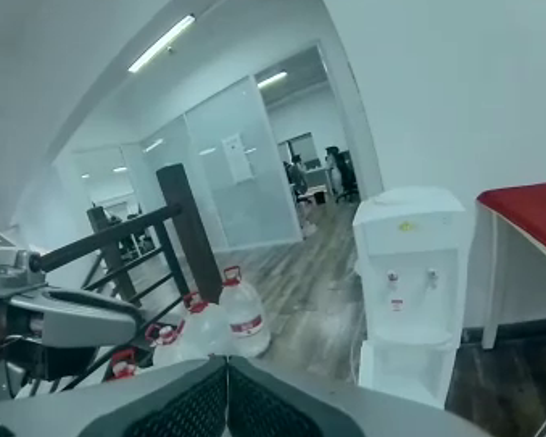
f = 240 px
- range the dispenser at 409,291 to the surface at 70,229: 3.92 m
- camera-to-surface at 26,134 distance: 2.11 m
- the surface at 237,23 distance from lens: 2.77 m
